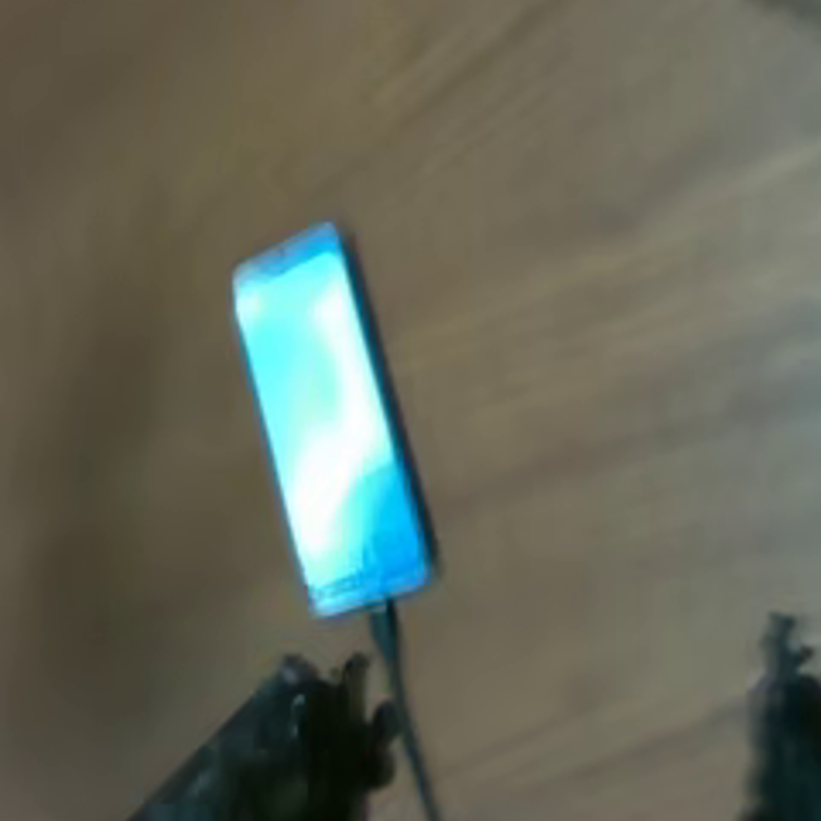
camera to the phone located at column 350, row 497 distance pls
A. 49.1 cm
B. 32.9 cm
A. 49.1 cm
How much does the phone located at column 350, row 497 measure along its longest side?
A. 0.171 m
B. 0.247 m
A. 0.171 m
